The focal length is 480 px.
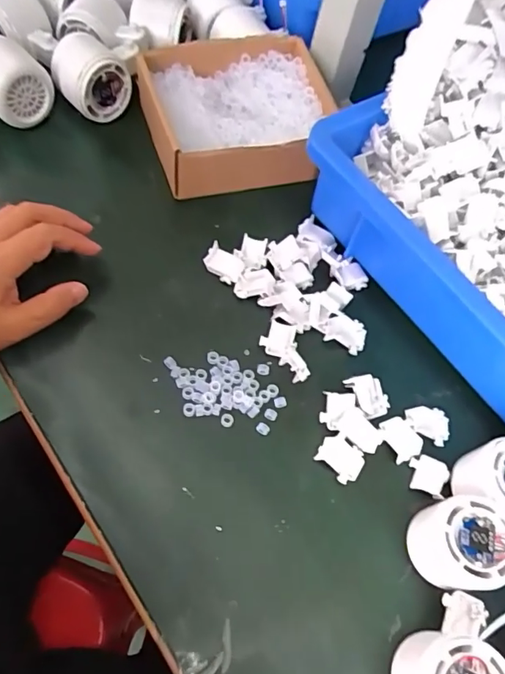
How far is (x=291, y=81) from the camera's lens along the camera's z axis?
514 millimetres

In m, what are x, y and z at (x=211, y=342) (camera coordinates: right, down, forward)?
(-0.034, 0.006, 0.390)

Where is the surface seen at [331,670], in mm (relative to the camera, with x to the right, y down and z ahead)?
(51, 217, 284)

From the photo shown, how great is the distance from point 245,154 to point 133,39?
17.1 centimetres

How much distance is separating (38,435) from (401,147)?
371 mm

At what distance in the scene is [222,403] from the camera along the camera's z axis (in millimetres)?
364

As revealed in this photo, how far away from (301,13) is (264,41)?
5.9 cm

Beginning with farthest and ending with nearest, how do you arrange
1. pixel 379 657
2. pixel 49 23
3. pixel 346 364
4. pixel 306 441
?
pixel 49 23 > pixel 346 364 > pixel 306 441 > pixel 379 657

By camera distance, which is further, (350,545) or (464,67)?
(464,67)

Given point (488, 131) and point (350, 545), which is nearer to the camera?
point (350, 545)

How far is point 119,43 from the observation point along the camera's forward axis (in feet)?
1.59

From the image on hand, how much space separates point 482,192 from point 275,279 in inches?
6.96

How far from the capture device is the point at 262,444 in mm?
357

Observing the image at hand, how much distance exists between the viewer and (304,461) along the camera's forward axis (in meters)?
0.35

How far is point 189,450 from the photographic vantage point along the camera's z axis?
0.35 metres

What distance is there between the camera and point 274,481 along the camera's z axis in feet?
1.13

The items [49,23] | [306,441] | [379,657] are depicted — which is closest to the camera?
[379,657]

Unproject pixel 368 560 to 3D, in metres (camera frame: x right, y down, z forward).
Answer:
(0.082, 0.160, 0.322)

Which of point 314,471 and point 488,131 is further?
point 488,131

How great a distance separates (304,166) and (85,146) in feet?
0.70

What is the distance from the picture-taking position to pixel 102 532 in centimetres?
30.5

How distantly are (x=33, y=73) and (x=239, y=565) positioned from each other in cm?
44.9

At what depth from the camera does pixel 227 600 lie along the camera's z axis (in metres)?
0.29
